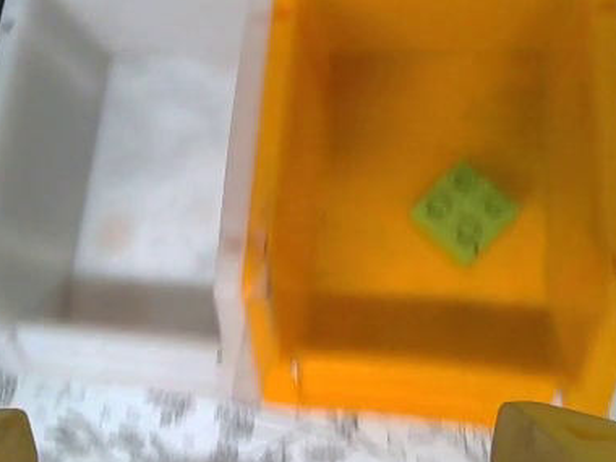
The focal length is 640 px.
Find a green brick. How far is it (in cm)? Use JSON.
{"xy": [462, 211], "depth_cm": 25.6}
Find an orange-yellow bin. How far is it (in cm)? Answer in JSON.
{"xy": [430, 49], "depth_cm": 30.0}
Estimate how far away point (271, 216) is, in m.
0.216
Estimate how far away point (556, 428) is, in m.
0.079
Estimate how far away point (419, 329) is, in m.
0.267
